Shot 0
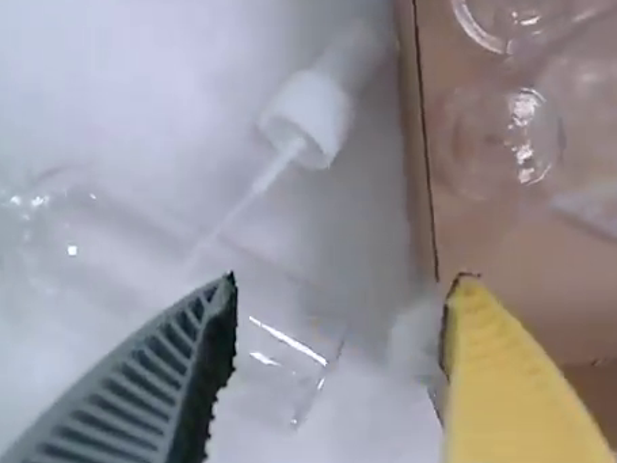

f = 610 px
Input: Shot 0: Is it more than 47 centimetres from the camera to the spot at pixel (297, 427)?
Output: no
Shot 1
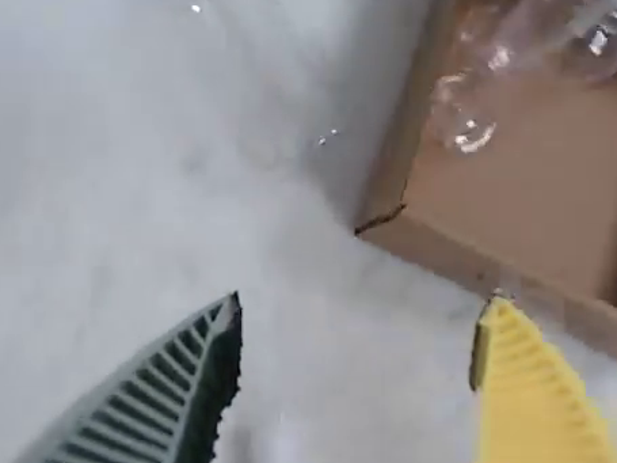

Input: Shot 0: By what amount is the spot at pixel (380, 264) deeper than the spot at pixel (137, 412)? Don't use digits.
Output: eleven centimetres
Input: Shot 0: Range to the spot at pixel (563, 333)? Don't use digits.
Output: twenty centimetres
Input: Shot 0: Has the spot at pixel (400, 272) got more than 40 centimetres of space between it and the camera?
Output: no
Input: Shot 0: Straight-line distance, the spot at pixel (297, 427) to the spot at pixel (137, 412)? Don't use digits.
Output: twelve centimetres
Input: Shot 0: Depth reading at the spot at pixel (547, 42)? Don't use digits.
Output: nineteen centimetres
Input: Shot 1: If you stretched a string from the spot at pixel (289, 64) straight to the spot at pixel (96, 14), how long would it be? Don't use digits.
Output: nine centimetres
